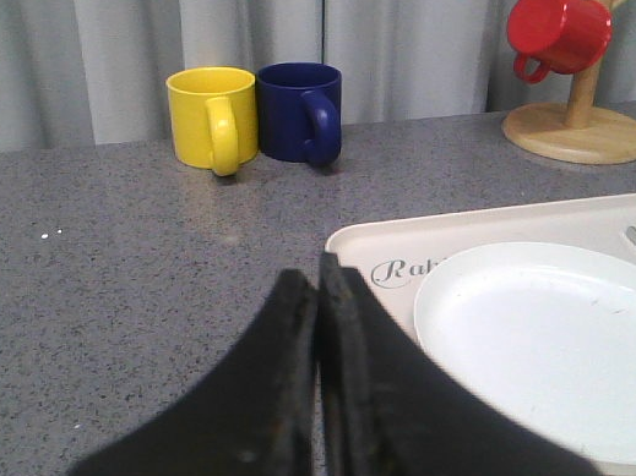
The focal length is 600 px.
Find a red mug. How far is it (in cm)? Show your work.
Pixel: (561, 29)
Opposite edges: (509, 39), (610, 20)
Span in the image = √((610 − 509)² + (39 − 20)²) = 103 px
Physical span ≈ 9.2 cm
Distance from the camera = focal length × physical span / span in the image = 600 × 9.2 / 103 = 53.6 cm
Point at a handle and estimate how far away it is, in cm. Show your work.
Pixel: (223, 131)
Opposite edges: (219, 96), (227, 174)
Span in the image = √((227 − 219)² + (174 − 96)²) = 78 px
Physical span ≈ 7.4 cm
Distance from the camera = focal length × physical span / span in the image = 600 × 7.4 / 78 = 56.9 cm
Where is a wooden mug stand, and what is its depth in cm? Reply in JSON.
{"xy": [577, 131], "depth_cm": 64.9}
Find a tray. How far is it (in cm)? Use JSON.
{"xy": [392, 252], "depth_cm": 46.6}
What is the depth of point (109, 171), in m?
0.602
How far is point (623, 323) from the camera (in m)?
0.388
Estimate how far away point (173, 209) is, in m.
0.533
